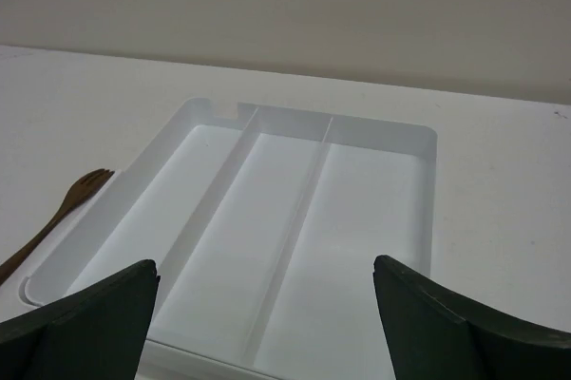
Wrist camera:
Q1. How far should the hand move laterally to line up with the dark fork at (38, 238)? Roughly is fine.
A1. Left: 8 in

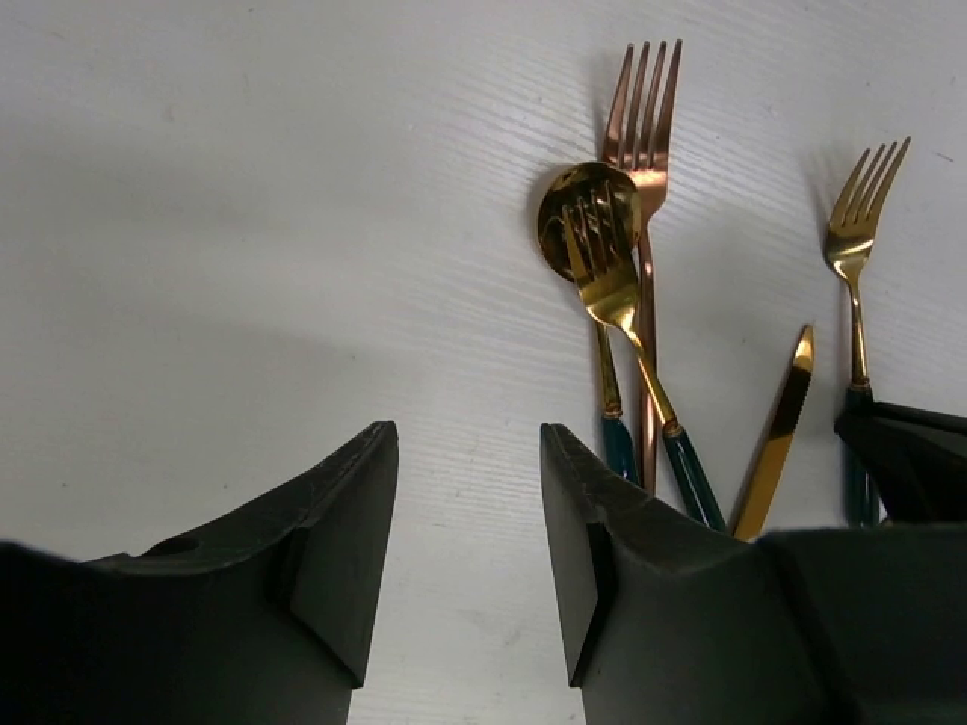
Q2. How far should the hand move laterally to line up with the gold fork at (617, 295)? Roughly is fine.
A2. Right: 2 in

